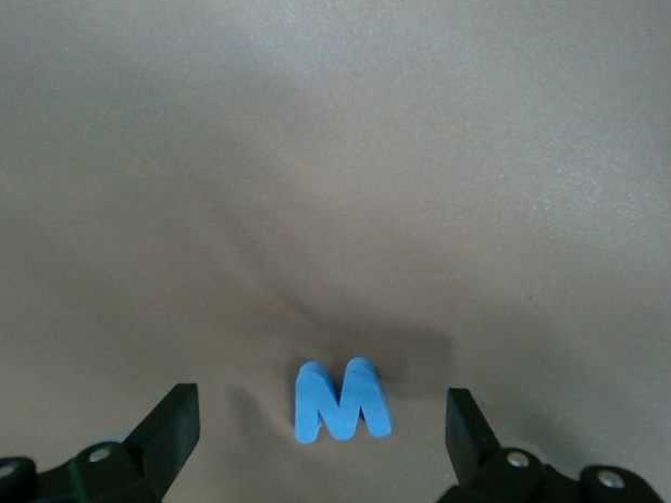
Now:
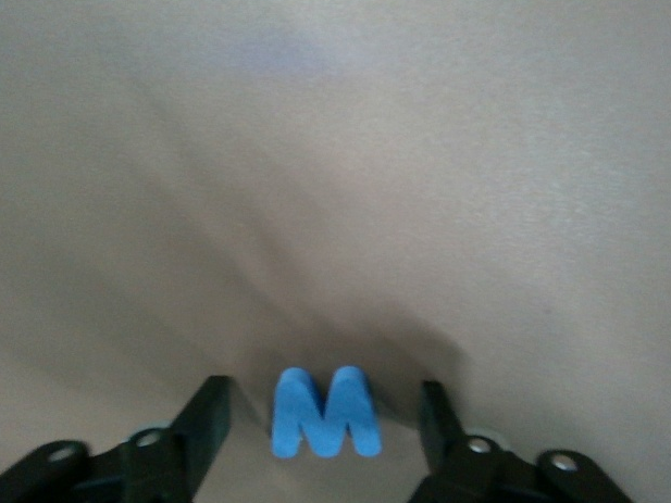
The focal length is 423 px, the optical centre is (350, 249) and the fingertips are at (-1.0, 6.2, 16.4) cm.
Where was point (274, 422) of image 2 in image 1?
[296, 411]
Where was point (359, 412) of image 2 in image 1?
[370, 397]
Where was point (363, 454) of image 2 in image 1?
[376, 435]
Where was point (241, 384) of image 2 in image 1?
[265, 378]
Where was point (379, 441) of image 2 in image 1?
[389, 423]
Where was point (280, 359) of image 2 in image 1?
[297, 352]
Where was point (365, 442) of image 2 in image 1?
[377, 424]
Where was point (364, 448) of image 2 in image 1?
[376, 429]
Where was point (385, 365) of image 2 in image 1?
[390, 354]
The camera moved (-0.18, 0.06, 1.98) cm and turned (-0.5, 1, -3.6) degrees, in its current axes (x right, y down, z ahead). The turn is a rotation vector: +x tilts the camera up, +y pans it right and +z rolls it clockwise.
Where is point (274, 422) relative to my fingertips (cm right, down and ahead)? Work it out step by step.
Same point in image 1: (296, 411)
Lens distortion: small
Corrected for the turn = (296, 411) rotated by (0.5, -1, 3.6) degrees = (279, 403)
Parallax in y = 403 - 422 = -19 px
Pixels from centre = 403 - 249 = 154 px
Depth = (focal length * move down - pixels from centre * move ahead) / parallax = (423 * 0.06 - 154 * 1.98) / (-19) = (25.38 - 304.92) / (-19) = -279.54 / (-19) = 14.7 cm
Right of the camera = (x - centre x) * depth / focal length = (274 - 350) * 14.7 / 423 = -2.6 cm
Down from the camera = (y - centre y) * depth / focal length = (422 - 249) * 14.7 / 423 = 6.0 cm
From the fingertips = (right, down, depth) - fingertips = (-2.6, 6.0, 14.7) - (-1.0, 6.2, 16.4) = (-1.6, -0.2, -1.7) cm
Between the fingers? yes
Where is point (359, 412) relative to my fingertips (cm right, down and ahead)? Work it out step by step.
Same point in image 1: (370, 397)
Lens distortion: small
Corrected for the turn = (370, 397) rotated by (0.5, -1, 3.6) degrees = (353, 394)
Parallax in y = 394 - 412 = -18 px
Pixels from centre = 394 - 249 = 145 px
Depth = (focal length * move down - pixels from centre * move ahead) / parallax = (423 * 0.06 - 145 * 1.98) / (-18) = (25.38 - 287.1) / (-18) = -261.72 / (-18) = 14.5 cm
Right of the camera = (x - centre x) * depth / focal length = (359 - 350) * 14.5 / 423 = 0.3 cm
Down from the camera = (y - centre y) * depth / focal length = (412 - 249) * 14.5 / 423 = 5.6 cm
From the fingertips = (right, down, depth) - fingertips = (0.3, 5.6, 14.5) - (-1.0, 6.2, 16.4) = (1.3, -0.6, -1.9) cm
Between the fingers? yes
